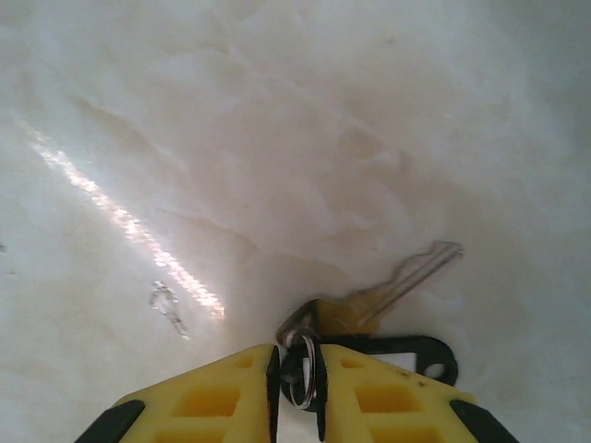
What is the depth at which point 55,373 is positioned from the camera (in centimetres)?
10.7

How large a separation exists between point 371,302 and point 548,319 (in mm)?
47

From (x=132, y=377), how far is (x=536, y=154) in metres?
0.123

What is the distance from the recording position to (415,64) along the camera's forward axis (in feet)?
0.270

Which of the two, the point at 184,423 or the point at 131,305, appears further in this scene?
the point at 131,305

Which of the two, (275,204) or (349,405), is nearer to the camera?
(349,405)

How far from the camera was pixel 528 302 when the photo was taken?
0.307 ft

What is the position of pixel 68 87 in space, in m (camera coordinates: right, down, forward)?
(-0.056, -0.034, 0.088)

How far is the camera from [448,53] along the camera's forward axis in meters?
0.081

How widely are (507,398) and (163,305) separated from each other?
9.9 cm

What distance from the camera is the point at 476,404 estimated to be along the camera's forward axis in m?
0.062

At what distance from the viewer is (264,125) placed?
87 mm

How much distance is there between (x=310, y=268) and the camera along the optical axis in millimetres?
95

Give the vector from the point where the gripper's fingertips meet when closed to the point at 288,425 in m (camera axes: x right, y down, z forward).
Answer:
(-0.003, 0.024, 0.013)

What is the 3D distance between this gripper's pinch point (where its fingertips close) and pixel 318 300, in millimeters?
17

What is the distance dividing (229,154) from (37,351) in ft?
0.271

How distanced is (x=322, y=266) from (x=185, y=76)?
5.8cm

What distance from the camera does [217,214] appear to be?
0.093 metres

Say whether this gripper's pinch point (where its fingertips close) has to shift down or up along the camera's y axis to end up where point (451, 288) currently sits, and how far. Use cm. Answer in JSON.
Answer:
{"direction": "up", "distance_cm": 1.9}

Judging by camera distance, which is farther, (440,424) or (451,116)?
(451,116)

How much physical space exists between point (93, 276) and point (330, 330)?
67mm

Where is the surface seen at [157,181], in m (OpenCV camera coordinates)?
(-0.035, -0.011, 0.092)

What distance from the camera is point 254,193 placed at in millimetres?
91

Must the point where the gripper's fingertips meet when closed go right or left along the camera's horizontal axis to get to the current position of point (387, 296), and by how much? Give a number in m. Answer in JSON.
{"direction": "right", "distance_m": 0.023}

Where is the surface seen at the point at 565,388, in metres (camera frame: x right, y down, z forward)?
(0.074, 0.045, 0.099)
